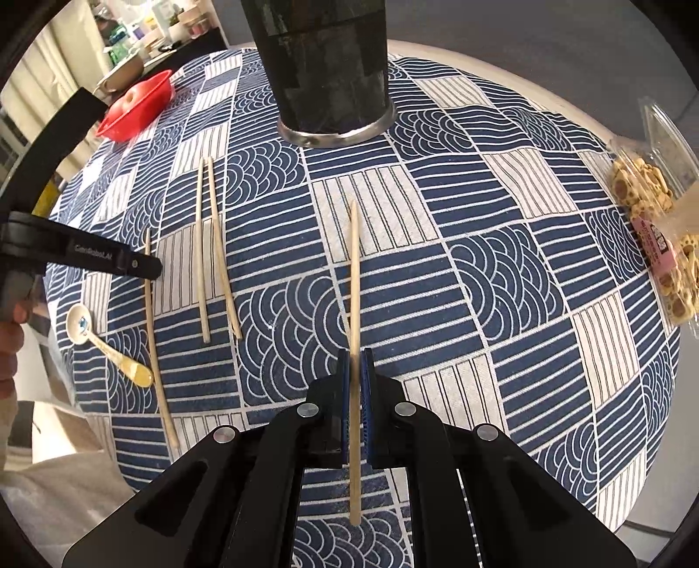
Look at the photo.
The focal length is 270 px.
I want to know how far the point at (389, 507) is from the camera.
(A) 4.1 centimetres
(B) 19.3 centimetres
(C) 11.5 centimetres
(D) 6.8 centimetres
C
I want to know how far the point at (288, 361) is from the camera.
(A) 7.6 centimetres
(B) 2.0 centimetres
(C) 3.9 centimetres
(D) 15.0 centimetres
D
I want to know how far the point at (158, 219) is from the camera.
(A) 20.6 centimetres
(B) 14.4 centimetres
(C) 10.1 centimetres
A
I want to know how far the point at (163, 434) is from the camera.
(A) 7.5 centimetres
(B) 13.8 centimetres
B
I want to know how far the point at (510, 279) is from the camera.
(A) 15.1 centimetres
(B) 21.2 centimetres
A
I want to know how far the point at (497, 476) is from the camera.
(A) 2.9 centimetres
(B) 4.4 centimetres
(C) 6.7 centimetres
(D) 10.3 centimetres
B
